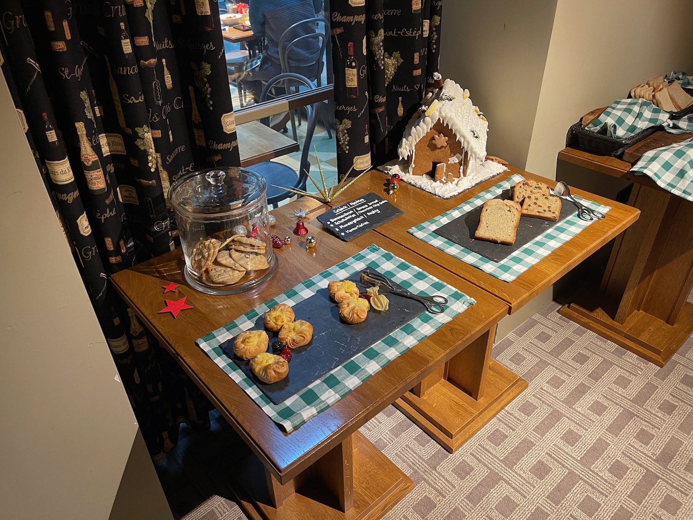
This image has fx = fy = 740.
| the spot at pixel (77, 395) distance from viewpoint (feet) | 4.7 |
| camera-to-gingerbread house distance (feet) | 6.3 |
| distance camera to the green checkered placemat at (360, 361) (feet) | 4.7 |
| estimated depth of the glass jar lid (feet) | 5.5 |
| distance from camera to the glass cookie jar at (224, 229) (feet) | 5.5 |
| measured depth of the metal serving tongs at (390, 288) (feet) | 5.2 |
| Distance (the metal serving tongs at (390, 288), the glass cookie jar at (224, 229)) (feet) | 1.3 |
